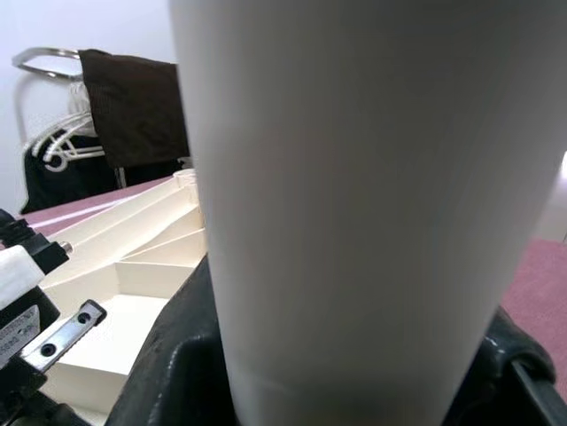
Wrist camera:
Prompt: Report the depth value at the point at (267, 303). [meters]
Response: About 0.068 meters.

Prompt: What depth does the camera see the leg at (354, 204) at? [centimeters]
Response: Its depth is about 6.0 centimeters.

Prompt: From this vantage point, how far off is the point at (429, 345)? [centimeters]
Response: The depth is 6.9 centimeters.

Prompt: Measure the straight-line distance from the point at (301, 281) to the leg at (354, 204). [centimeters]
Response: It comes to 1.8 centimeters.

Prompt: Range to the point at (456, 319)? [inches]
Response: Roughly 2.6 inches.

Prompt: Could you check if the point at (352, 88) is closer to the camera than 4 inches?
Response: yes

